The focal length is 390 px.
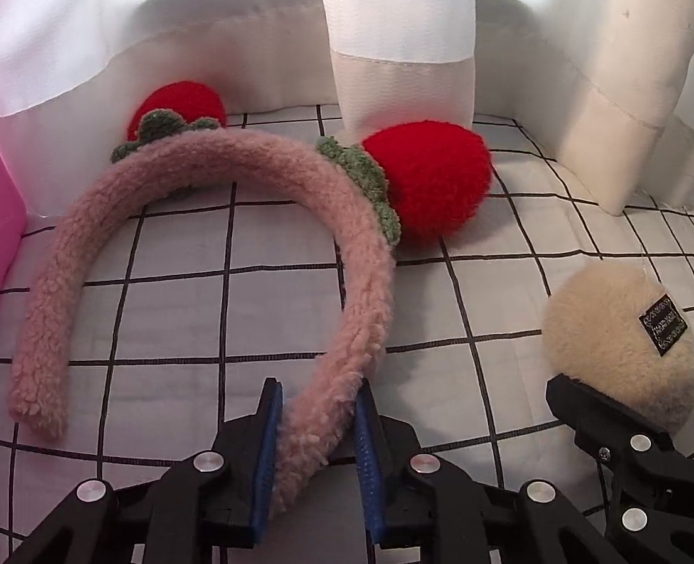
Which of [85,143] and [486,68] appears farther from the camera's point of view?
[486,68]

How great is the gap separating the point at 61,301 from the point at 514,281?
19.0 centimetres

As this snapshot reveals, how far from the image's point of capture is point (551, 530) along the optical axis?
56 mm

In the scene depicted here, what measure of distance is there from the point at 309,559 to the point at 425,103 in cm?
17.5

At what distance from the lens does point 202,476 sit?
6.9cm

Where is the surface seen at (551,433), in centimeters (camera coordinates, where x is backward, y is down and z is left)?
(-12.3, 5.6, -7.8)

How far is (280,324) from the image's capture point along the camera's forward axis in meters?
0.141

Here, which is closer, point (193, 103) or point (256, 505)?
point (256, 505)

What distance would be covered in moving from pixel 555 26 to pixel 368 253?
177mm

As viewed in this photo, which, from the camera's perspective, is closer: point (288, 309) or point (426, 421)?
point (426, 421)

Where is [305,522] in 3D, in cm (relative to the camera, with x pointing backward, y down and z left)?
(-10.4, 7.5, 1.2)

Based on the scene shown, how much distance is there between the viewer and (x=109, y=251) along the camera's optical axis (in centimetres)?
15.5

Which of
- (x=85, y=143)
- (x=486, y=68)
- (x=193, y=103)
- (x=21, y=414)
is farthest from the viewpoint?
(x=486, y=68)

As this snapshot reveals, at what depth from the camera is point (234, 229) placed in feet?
0.541

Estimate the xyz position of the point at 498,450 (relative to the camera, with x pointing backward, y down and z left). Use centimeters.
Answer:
(-11.9, 5.8, -5.4)

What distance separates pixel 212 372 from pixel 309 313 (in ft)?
0.139

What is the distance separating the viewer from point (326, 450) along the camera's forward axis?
10.4cm

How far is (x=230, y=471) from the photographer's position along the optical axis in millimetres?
74

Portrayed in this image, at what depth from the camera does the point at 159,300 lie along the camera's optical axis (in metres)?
0.144

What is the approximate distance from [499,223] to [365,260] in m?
0.083

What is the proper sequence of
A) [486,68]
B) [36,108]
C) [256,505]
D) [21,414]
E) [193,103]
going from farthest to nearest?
[486,68]
[193,103]
[36,108]
[21,414]
[256,505]

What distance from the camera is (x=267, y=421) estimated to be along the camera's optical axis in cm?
9.4

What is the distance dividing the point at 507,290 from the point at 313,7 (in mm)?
175
